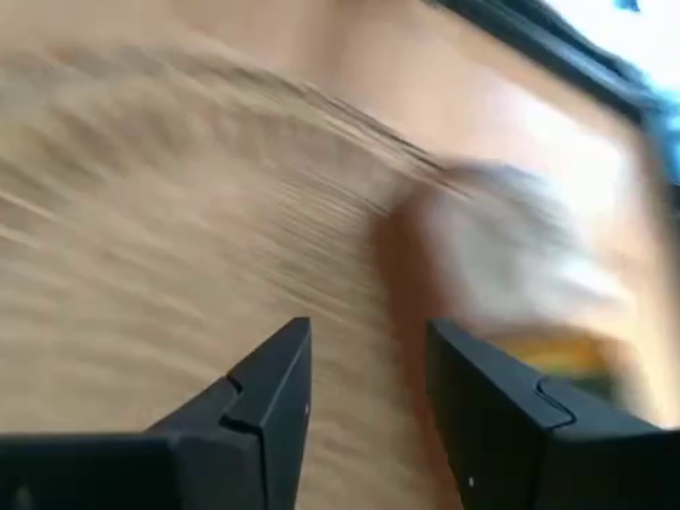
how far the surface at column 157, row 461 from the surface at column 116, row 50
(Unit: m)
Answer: 0.252 meters
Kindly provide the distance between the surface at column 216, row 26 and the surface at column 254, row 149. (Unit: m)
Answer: 0.087 meters
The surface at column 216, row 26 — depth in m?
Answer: 0.272 meters
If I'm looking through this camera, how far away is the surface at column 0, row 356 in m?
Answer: 0.157 meters
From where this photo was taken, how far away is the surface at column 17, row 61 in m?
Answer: 0.202 meters
